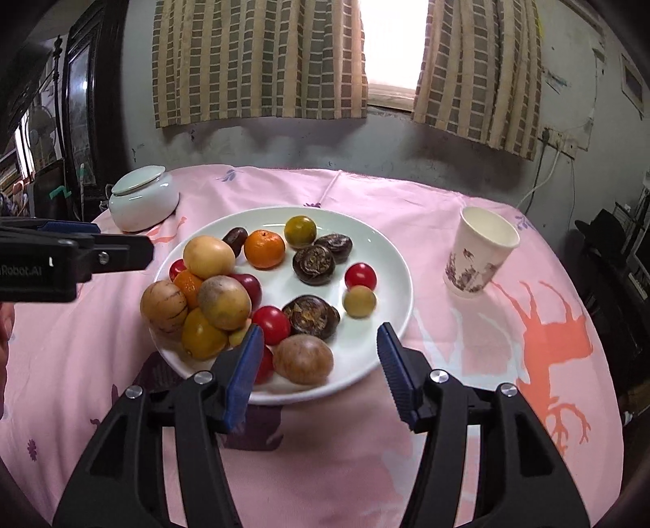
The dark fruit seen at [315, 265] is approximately 41 millimeters in width.
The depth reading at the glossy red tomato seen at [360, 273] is 232 millimeters.
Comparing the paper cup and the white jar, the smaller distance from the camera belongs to the paper cup.
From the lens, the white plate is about 197 millimeters away.
